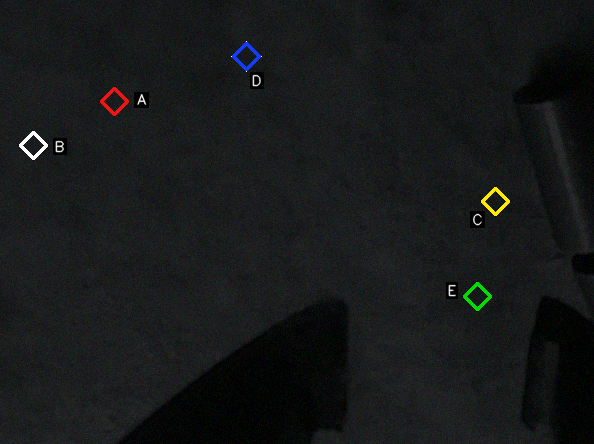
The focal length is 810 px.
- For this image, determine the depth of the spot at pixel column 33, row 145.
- 20.6 centimetres
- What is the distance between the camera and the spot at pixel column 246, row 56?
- 18.3 centimetres
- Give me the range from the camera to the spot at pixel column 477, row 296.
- 19.8 centimetres
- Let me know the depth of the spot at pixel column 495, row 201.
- 18.5 centimetres
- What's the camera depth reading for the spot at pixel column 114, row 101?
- 19.6 centimetres
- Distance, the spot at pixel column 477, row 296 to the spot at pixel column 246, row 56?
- 8.0 centimetres
